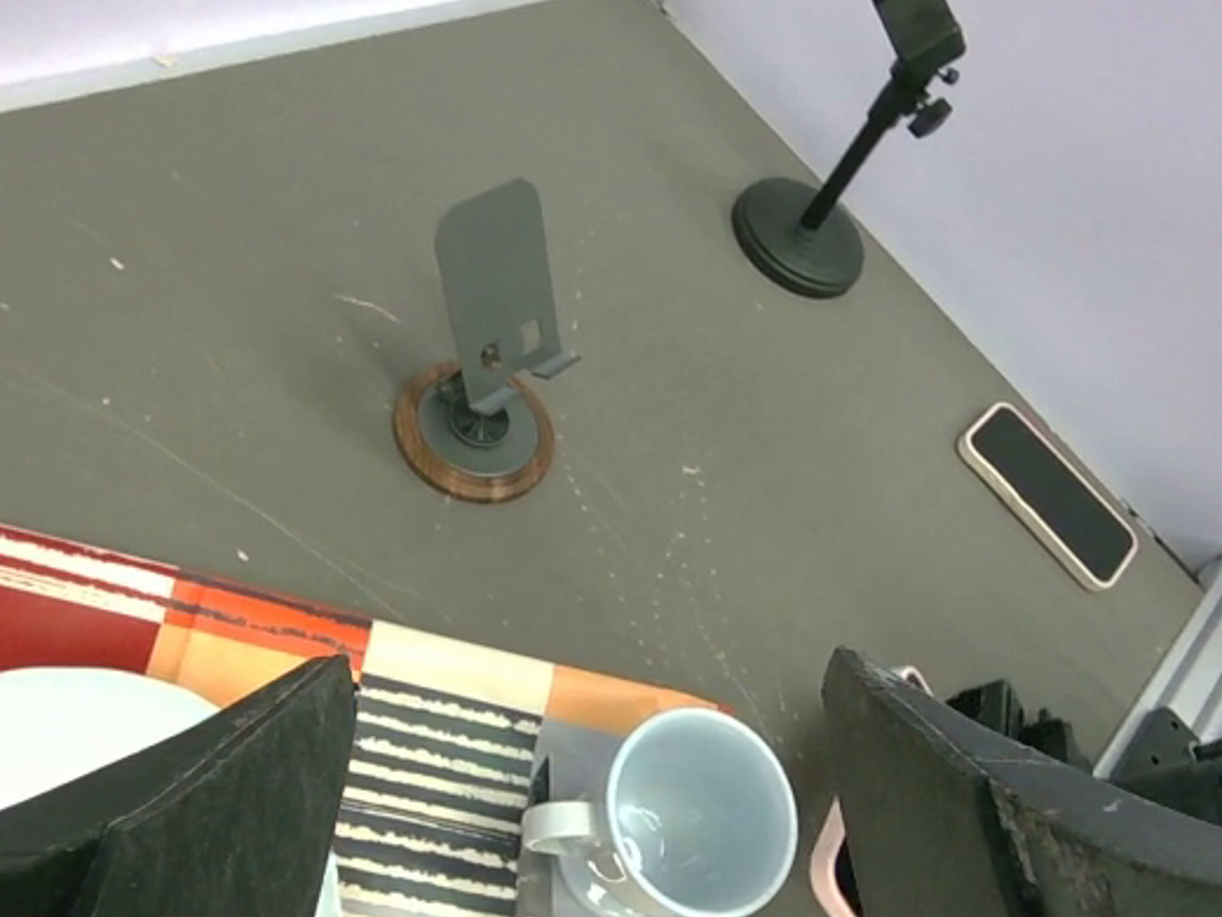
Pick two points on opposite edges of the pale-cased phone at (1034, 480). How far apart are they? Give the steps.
True size ≈ 15.7 cm
Edge pixels: (977, 421), (1125, 574)
Size in the image = sqrt((1125 - 977)^2 + (574 - 421)^2) = 213 px
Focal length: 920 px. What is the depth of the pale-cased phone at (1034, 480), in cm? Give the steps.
Depth = focal length * true size / size in the image = 920 * 15.7 / 213 = 67.8 cm
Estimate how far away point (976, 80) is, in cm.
71.6
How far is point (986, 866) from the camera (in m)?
0.087
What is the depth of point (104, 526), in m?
0.431
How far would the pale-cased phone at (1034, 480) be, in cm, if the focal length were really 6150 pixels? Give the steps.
Depth = focal length * true size / size in the image = 6150 * 15.7 / 213 = 453.3 cm
